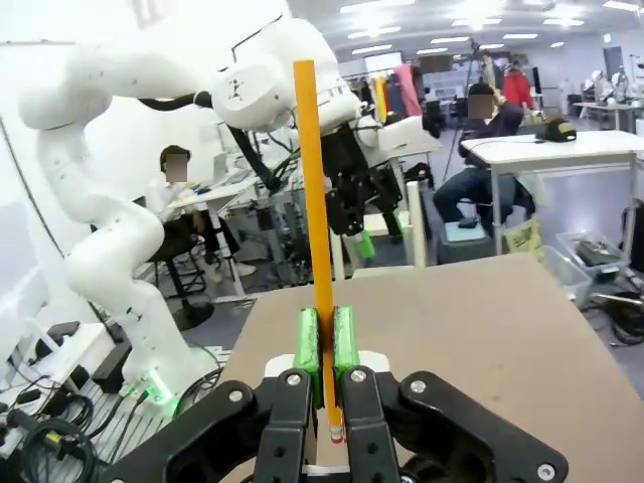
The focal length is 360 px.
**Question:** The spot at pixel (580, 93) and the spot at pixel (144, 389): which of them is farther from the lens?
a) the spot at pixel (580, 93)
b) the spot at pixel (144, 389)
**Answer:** a) the spot at pixel (580, 93)

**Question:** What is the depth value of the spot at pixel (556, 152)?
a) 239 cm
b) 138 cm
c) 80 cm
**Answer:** b) 138 cm

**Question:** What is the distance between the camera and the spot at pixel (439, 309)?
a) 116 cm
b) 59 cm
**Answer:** b) 59 cm

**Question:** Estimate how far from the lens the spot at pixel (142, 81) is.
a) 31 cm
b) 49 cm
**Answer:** b) 49 cm

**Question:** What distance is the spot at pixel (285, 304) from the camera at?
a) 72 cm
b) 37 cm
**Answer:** a) 72 cm

